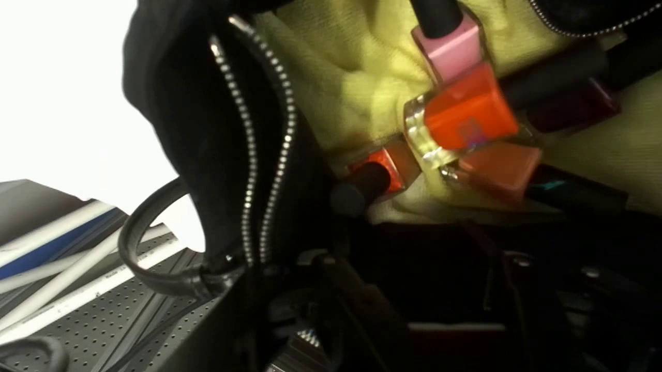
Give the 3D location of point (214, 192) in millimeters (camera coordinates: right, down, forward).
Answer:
(-38, 1, 123)

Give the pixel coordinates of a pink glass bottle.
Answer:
[455, 51]

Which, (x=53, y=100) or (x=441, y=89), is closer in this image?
(x=441, y=89)

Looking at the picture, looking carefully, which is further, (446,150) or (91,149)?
(91,149)

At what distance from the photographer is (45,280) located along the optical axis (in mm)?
953

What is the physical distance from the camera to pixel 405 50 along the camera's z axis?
7.53 inches

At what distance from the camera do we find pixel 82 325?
0.783 meters

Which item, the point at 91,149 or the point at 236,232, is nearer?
the point at 236,232

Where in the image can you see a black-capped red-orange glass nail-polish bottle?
(389, 171)

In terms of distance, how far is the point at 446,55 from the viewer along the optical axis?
0.539ft

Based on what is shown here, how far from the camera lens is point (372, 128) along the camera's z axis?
0.650 ft

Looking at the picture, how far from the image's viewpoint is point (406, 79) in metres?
0.191

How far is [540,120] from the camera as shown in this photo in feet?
0.558

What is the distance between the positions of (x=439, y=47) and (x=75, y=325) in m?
0.911

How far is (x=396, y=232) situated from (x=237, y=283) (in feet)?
0.330

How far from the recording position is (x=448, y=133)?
0.172 meters

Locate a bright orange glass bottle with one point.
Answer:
(470,111)

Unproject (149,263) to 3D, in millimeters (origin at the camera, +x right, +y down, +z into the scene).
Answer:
(-380, 155, 787)

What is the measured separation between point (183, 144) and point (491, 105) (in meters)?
0.119

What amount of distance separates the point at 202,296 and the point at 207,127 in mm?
48
